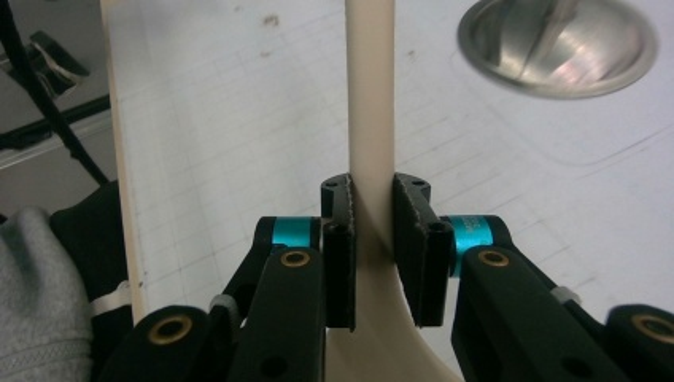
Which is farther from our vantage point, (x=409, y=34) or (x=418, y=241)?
(x=409, y=34)

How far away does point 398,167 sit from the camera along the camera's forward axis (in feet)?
0.785

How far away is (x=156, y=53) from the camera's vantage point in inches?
14.12

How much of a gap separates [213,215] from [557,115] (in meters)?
0.253

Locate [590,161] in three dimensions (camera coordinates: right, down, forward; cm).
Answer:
(16.4, -1.9, 22.1)

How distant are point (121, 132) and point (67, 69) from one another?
59.07 inches

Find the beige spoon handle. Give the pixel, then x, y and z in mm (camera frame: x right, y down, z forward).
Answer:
(369,104), at (9, -24, 96)

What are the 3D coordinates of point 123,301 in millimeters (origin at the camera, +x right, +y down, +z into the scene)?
(-172, 90, 277)

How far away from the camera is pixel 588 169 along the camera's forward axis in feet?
0.716

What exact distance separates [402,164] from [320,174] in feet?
0.191

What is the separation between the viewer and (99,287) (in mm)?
290

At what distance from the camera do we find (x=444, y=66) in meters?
0.287

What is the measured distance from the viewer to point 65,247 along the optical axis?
1.040 feet

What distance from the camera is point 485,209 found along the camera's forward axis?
0.214 m

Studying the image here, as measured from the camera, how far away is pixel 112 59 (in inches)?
14.41

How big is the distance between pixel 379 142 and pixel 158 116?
0.272 meters

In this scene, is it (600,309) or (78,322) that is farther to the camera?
(78,322)

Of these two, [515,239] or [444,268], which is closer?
[444,268]
